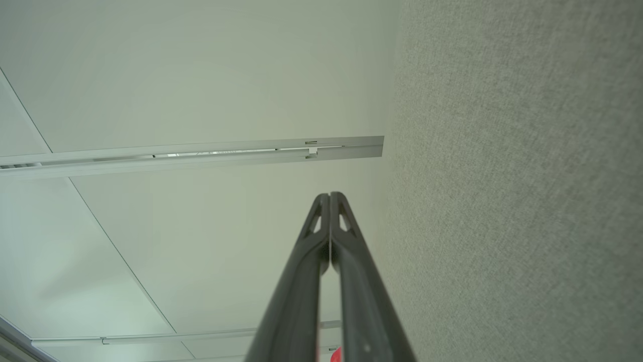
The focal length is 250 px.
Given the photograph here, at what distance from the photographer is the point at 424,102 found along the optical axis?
25.2cm

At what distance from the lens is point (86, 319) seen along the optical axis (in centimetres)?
117.1

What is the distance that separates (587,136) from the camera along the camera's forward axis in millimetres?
106

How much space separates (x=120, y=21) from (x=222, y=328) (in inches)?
53.86

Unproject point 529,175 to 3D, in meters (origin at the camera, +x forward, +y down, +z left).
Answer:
(0.138, -0.003, -0.118)

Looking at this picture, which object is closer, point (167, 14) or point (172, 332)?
point (167, 14)

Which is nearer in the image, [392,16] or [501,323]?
[501,323]

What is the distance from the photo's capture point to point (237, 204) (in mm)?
865

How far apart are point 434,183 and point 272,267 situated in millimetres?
948

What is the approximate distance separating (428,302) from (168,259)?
1048mm

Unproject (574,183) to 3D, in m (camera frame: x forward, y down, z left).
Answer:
(0.114, 0.001, -0.121)

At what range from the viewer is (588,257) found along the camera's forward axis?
10.9cm

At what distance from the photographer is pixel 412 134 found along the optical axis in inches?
11.25

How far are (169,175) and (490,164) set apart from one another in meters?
0.863

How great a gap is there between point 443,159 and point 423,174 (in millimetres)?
43

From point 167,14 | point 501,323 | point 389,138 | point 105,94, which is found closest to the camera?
point 501,323

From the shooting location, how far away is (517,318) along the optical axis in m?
0.151

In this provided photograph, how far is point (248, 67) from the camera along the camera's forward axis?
63.3 centimetres

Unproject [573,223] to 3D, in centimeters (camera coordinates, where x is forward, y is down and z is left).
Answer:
(11.5, 2.1, -12.2)

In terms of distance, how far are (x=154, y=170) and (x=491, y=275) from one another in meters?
0.868

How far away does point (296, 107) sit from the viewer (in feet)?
2.284

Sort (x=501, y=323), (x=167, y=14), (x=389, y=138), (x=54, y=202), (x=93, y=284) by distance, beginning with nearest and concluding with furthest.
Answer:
(x=501, y=323) < (x=389, y=138) < (x=167, y=14) < (x=54, y=202) < (x=93, y=284)

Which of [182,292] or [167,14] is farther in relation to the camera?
[182,292]
